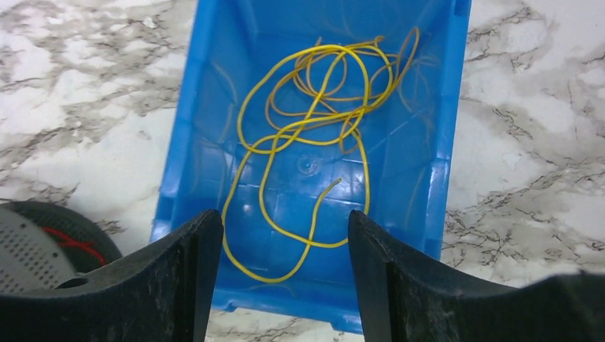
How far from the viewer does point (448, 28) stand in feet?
0.632

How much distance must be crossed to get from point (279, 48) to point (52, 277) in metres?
0.241

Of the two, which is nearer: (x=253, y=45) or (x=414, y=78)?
(x=414, y=78)

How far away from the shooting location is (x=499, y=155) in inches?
11.68

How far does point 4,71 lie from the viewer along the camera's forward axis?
30.3 centimetres

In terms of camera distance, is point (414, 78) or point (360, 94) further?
point (360, 94)

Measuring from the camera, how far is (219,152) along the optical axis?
247mm

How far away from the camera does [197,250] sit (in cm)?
11.1

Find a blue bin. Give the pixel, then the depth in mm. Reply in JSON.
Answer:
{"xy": [443, 141], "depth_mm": 184}

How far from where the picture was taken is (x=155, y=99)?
0.986 feet

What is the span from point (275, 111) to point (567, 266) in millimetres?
277

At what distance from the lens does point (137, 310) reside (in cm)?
7.0

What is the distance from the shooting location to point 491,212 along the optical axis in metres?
0.292

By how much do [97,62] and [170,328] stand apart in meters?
0.297

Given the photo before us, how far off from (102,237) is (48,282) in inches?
2.69

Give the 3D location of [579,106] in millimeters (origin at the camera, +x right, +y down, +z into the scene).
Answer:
(240, -56, 301)

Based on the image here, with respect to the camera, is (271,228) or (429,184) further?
(271,228)

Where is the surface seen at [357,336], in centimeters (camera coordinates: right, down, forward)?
(4.5, 13.7, 28.2)
